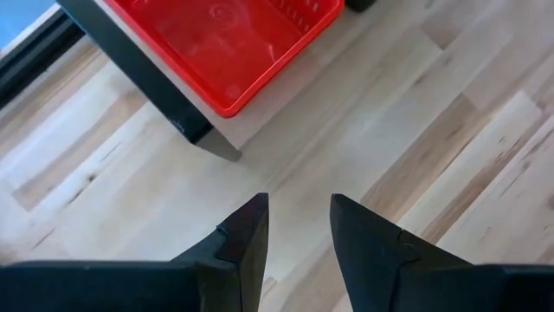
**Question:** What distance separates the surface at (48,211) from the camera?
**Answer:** 27.6 cm.

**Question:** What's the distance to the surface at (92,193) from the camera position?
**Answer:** 27.9 cm.

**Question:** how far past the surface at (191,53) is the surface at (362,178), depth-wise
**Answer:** 5.3 cm.

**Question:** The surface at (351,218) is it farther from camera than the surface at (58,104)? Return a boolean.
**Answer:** False

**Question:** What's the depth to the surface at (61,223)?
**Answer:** 27.5 cm.

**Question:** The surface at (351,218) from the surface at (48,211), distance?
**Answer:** 31.8 cm.

